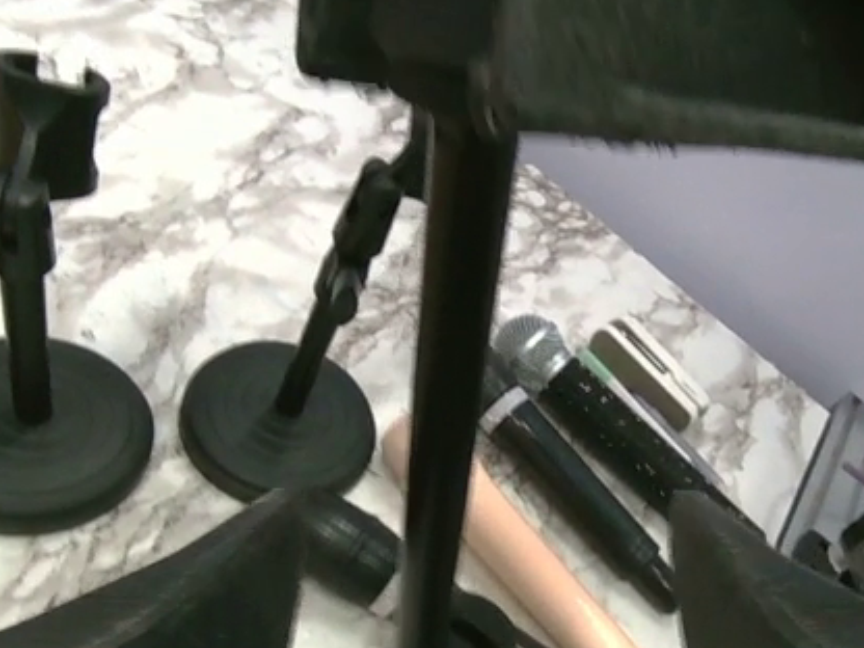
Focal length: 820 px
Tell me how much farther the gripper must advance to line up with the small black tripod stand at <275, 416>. About 8.3 inches
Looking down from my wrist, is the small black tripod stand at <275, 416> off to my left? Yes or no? Yes
